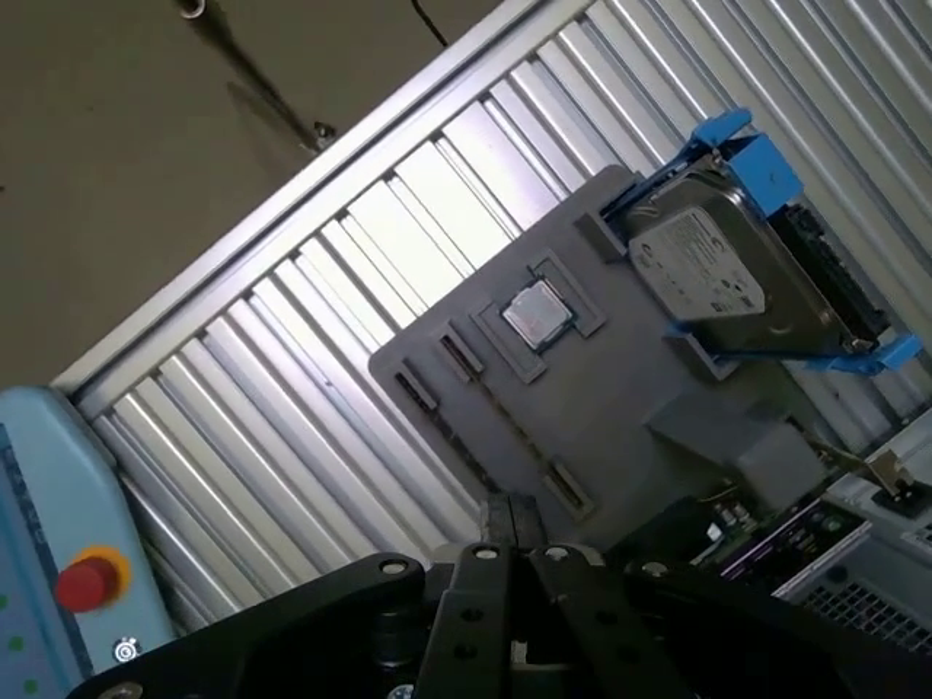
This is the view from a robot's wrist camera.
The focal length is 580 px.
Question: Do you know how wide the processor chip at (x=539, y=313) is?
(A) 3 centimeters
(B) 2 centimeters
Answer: (A)

